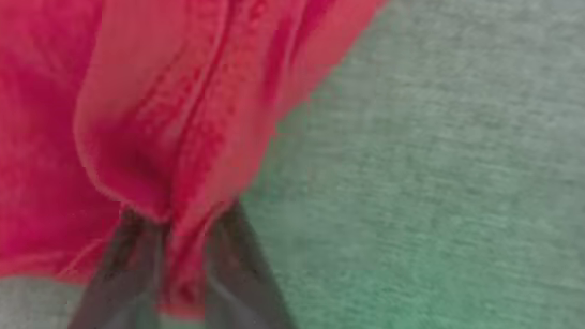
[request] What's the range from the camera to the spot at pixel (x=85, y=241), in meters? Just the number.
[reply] 0.089
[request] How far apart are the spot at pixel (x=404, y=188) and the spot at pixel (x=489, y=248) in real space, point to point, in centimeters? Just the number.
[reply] 1.8
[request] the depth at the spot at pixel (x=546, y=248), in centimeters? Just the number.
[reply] 10.2
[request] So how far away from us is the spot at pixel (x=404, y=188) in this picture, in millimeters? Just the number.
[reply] 97
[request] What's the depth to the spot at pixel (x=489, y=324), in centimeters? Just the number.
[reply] 10.4
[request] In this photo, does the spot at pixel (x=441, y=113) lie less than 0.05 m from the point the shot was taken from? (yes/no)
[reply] no
